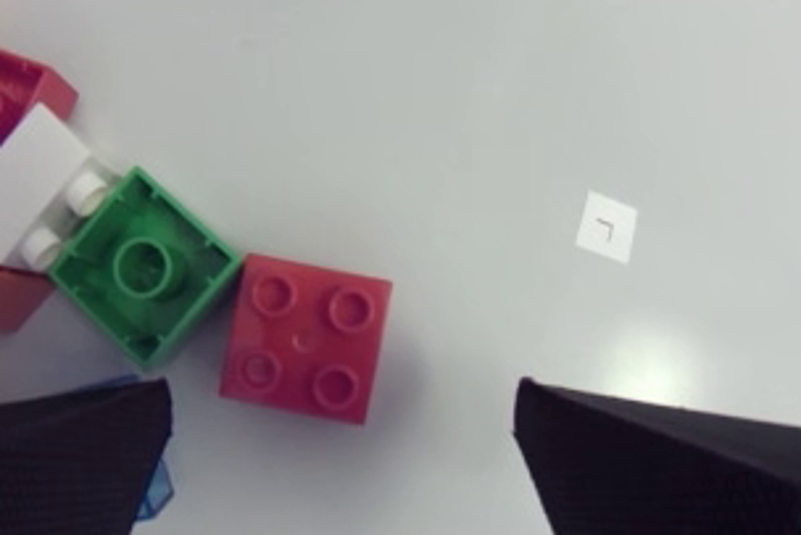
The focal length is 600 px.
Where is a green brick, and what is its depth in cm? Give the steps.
Location: (143, 270)
Edge pixels: (95, 323), (191, 217)
Size in pixels = √((191 - 95)² + (323 - 217)²) = 143 px
Physical size ≈ 3.1 cm
Depth = focal length · physical size / size in pixels = 600 · 3.1 / 143 = 13.0 cm
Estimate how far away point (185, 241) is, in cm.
12.7
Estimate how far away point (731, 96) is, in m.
0.154
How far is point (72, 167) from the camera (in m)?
0.114
